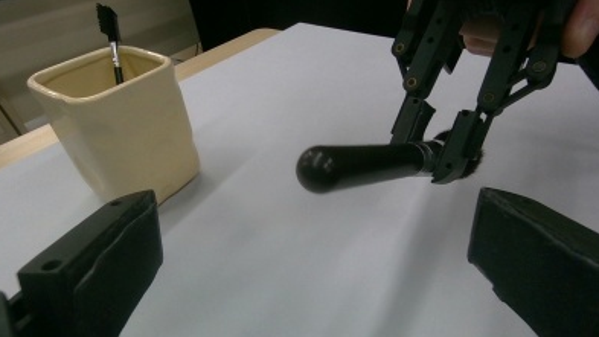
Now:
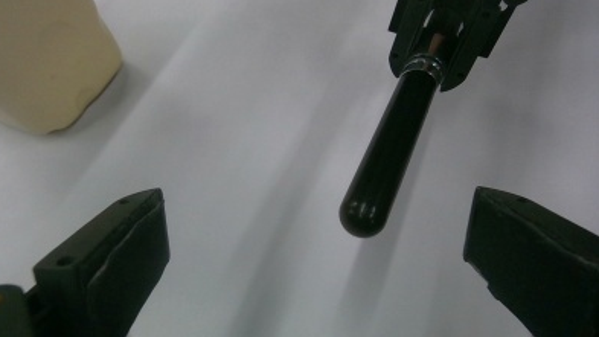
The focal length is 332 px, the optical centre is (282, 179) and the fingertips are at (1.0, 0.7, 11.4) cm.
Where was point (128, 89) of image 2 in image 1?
[199, 190]
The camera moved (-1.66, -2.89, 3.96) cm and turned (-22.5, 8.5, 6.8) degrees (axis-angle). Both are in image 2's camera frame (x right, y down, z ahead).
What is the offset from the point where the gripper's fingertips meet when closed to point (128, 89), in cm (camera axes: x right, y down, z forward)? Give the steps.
Match in image 1: (199, 190)
Lens distortion: small
Without the rotation = (199, 190) rotated by (22.5, -8.5, -6.8) degrees = (130, 66)
Disparity in y = 66 − 89 = -23 px
Pixels from centre = 66 − 179 = -113 px
Depth = (focal length × move down − pixels from centre × move ahead) ÷ disparity = (332 × (-2.89) − (-113) × 3.96) ÷ (-23) = (-959.48 − (-447.48)) ÷ (-23) = -512 ÷ (-23) = 22.3 cm
Right of the camera = (x − centre x) × depth ÷ focal length = (128 − 282) × 22.3 ÷ 332 = -10.3 cm
Down from the camera = (y − centre y) × depth ÷ focal length = (89 − 179) × 22.3 ÷ 332 = -6.0 cm
From the fingertips = (right, down, depth) − fingertips = (-10.3, -6.0, 22.3) − (1.0, 0.7, 11.4) = (-11.3, -6.7, 10.9) cm
If I closed now, would that point be between the fingertips? no
